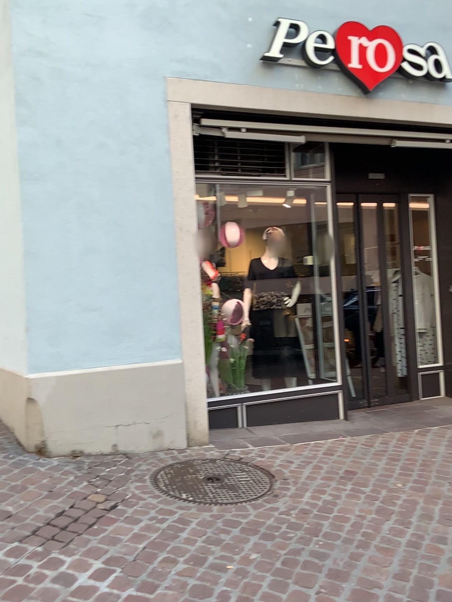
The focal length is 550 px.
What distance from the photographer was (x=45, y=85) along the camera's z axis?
3644mm

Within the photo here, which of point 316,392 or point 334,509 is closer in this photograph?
point 334,509

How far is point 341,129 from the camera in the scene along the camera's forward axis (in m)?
4.60

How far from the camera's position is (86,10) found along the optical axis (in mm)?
3749

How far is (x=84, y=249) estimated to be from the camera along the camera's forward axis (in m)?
3.73

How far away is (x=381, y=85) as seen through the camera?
4674 mm

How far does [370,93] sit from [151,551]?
3898 mm

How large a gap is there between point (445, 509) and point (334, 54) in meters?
3.40

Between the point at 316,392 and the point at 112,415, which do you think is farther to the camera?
the point at 316,392

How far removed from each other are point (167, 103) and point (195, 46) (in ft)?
1.67

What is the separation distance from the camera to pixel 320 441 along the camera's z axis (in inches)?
162

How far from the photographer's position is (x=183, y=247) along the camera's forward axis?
3.97m

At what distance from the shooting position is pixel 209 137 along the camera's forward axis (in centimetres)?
442

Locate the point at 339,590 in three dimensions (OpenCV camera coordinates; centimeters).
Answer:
(45, 115, 222)

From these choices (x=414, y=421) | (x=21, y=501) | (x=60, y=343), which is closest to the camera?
(x=21, y=501)

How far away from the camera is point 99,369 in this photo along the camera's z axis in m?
3.75

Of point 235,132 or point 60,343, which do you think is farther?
point 235,132

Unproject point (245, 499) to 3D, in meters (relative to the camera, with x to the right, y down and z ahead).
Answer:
(0.11, 1.09, 3.05)

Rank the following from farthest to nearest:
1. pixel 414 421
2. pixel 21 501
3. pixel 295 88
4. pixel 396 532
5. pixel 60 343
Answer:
pixel 414 421, pixel 295 88, pixel 60 343, pixel 21 501, pixel 396 532

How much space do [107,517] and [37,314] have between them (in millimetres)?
1454

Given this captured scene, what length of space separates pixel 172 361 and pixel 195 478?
2.99ft

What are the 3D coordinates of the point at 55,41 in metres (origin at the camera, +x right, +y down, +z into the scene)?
(-1.13, -1.73, 3.67)

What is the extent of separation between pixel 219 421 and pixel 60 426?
1.37 metres
